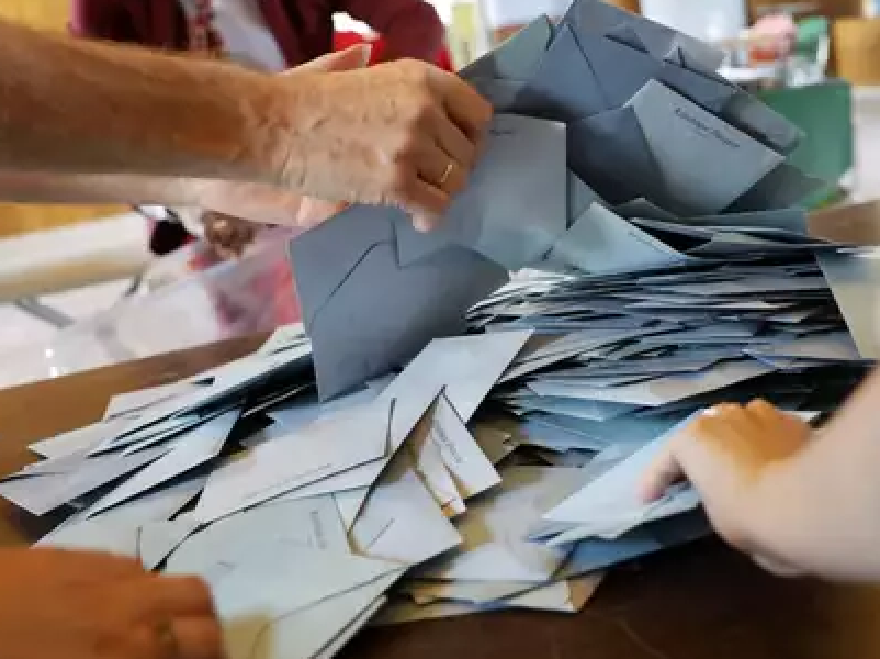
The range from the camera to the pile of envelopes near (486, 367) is 111 cm.
